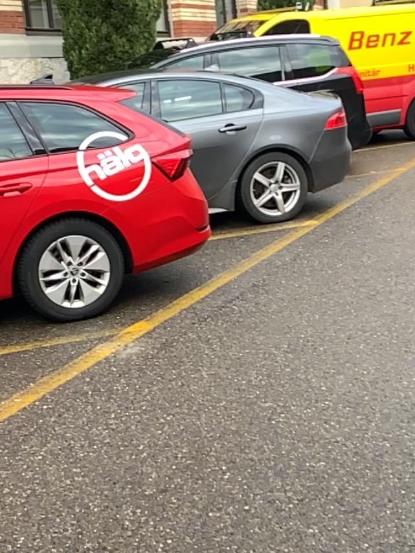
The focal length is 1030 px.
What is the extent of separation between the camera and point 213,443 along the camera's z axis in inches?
161

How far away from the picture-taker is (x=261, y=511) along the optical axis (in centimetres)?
347

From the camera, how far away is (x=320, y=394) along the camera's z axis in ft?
14.8

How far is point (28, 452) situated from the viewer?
13.5ft

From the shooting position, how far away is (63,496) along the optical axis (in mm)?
3707

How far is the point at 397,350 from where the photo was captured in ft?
16.3

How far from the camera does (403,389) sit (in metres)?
4.50

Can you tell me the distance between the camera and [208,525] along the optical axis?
11.1ft
